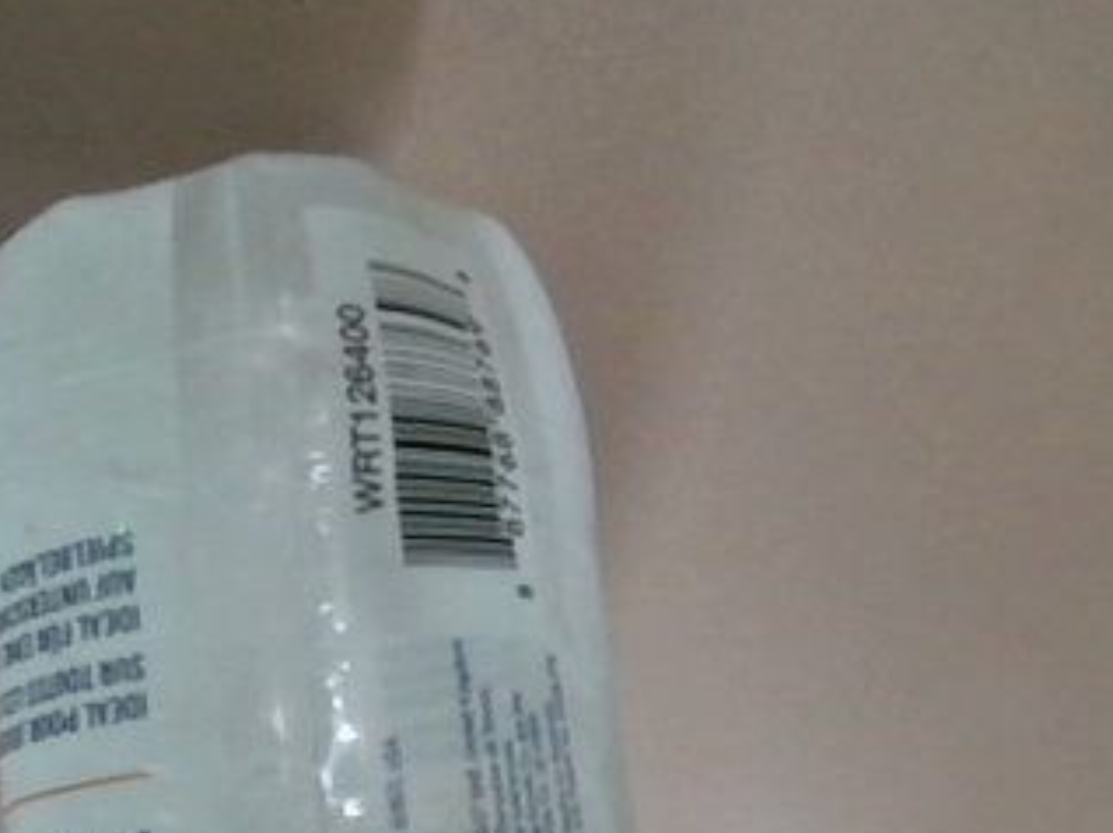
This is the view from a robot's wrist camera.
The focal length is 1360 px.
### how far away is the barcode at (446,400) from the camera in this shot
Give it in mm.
Somewhere near 138 mm.

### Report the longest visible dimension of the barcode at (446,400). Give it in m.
around 0.031 m

